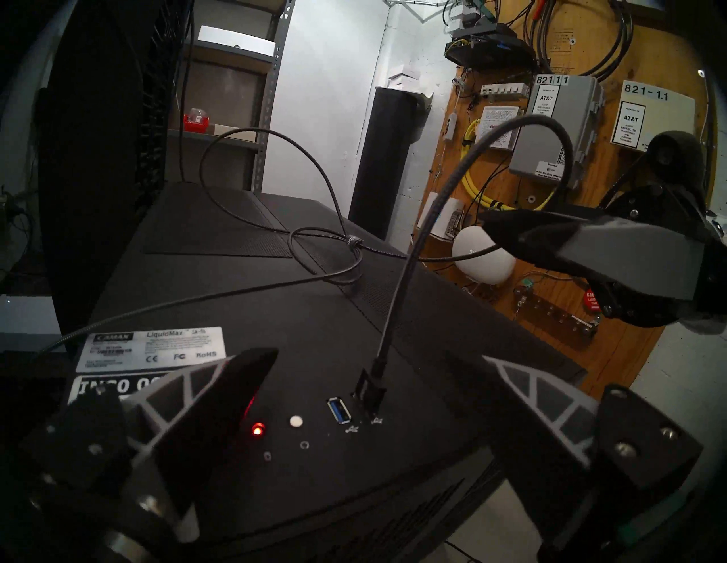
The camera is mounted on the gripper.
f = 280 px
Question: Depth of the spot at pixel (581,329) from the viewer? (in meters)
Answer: It's 0.849 m away.

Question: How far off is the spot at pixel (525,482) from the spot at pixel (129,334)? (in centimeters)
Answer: Around 18.0 cm.

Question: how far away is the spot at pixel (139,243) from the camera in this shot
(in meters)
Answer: Approximately 0.227 m.

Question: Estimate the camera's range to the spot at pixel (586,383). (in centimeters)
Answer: 84.5 cm or so.

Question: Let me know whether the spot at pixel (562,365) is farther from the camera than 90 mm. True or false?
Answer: True

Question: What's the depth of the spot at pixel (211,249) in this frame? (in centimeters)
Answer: Maybe 25.4 cm.

